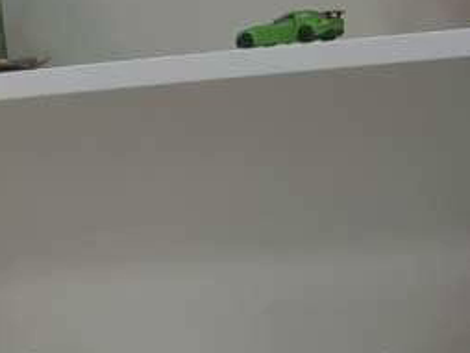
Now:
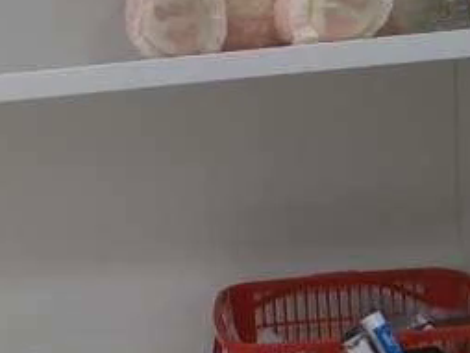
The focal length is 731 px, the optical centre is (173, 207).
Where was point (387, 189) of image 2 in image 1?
out of view
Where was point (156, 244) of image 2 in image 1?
[437, 220]
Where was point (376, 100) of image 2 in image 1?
out of view
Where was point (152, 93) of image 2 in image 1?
[446, 65]
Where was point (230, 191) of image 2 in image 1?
out of view
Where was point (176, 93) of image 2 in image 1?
out of view
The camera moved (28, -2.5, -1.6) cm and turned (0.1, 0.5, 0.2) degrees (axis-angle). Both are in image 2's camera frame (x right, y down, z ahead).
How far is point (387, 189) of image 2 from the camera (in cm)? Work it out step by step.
Match in image 1: out of view, so can't triangulate
Estimated depth ≈ 73.9 cm
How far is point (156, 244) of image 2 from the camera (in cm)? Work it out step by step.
Match in image 1: (437, 220)
Lens distortion: small
Corrected for the turn = (437, 220) rotated by (-0.1, -0.5, -0.2) degrees = (430, 220)
Parallax in x = 430 - 156 = 274 px
Pixels from centre = 430 - 173 = 257 px
Depth = (focal length × move right - pixels from centre × move ahead) / parallax = (731 × 28 - 257 × (-1.6)) / 274 = (20468 - (-411.2)) / 274 = 20879.2 / 274 = 76.2 cm
